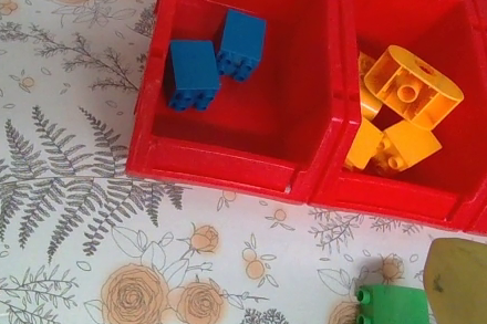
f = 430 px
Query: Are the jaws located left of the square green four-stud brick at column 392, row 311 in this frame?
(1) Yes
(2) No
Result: 1
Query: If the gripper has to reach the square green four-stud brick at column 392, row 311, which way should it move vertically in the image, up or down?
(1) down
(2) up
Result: 1
